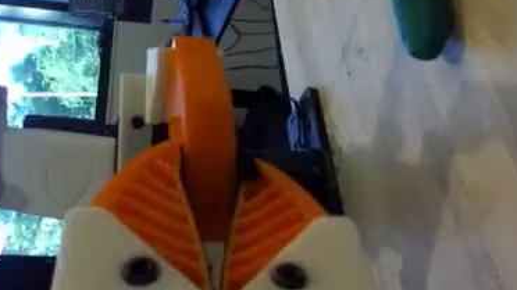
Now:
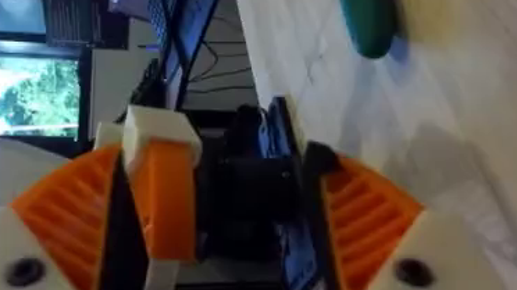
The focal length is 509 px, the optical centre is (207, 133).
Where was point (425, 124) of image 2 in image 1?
[478, 133]
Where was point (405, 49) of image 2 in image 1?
[459, 51]
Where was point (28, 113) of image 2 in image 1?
[46, 79]
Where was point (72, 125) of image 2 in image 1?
[90, 94]
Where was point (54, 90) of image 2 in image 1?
[73, 58]
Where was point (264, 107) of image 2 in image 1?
[295, 97]
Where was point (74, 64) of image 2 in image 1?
[95, 34]
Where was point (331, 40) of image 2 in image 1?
[375, 34]
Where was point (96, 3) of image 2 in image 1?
out of view
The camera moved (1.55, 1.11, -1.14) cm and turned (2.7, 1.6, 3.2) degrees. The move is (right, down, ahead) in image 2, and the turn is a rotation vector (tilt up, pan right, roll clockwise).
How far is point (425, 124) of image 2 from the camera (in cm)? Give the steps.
Match in image 1: (478, 133)
Lens distortion: small
Without the rotation = (478, 133) rotated by (-2.7, -1.6, -3.2) degrees = (460, 142)
Shift in x = 460 - 425 = 35 px
Pixels from centre = 460 - 207 = 253 px
Depth = (focal length * move right - pixels from centre * move ahead) / shift = (509 * 1.55 - 253 * (-1.14)) / 35 = (788.95 - (-288.42)) / 35 = 1077.37 / 35 = 30.8 cm
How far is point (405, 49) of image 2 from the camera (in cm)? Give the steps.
Match in image 1: (459, 51)
Lens distortion: small
Without the rotation = (459, 51) rotated by (-2.7, -1.6, -3.2) degrees = (436, 63)
Shift in x = 436 - 405 = 31 px
Pixels from centre = 436 - 207 = 229 px
Depth = (focal length * move right - pixels from centre * move ahead) / shift = (509 * 1.55 - 229 * (-1.14)) / 31 = (788.95 - (-261.06)) / 31 = 1050.01 / 31 = 33.9 cm
